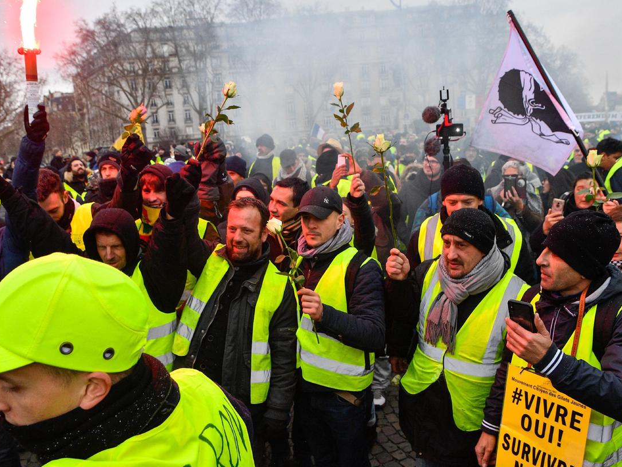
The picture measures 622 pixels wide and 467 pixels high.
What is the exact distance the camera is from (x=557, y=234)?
2.21 m

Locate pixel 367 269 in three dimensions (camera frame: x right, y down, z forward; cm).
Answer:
(33, 21, 288)

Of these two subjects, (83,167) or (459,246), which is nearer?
(459,246)

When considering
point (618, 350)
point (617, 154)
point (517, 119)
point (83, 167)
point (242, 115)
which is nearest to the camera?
point (618, 350)

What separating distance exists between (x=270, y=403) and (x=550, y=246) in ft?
5.59

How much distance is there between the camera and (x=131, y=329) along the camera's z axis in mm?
1218

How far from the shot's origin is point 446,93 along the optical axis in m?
4.58

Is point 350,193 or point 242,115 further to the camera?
point 242,115

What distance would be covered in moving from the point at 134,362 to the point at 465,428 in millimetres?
1884

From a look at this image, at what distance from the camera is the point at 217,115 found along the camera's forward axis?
271 centimetres

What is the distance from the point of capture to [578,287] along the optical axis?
7.21 feet

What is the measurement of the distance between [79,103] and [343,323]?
4220cm

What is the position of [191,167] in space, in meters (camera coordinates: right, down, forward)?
(-0.69, -0.38, 2.81)

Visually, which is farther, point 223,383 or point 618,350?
point 223,383

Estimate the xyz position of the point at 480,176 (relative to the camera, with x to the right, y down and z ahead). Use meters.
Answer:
(1.24, -0.42, 3.58)

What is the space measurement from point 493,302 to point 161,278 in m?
1.79

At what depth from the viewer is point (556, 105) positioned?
3927 millimetres

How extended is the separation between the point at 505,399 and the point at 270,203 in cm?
217

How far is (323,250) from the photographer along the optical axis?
2.95 meters

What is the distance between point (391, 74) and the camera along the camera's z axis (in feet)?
129

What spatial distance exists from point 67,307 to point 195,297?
69.4 inches

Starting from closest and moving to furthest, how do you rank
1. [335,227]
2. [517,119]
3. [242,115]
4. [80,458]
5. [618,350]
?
[80,458] → [618,350] → [335,227] → [517,119] → [242,115]

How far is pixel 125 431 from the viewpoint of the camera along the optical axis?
47.2 inches
